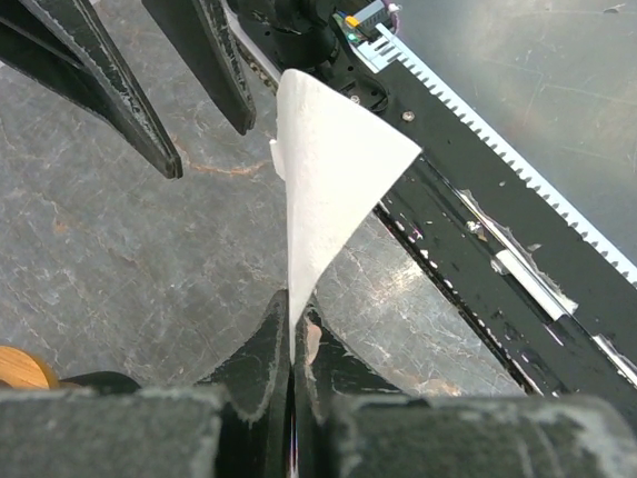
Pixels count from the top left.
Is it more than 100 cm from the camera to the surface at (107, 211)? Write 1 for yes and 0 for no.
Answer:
0
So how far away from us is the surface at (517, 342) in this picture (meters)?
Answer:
About 0.391 m.
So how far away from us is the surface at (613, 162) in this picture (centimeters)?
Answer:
About 42.7 cm.
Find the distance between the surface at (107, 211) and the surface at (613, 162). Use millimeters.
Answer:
About 482 mm.
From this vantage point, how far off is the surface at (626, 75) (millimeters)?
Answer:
About 452 mm.
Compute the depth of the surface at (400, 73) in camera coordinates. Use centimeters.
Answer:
About 48.9 cm.
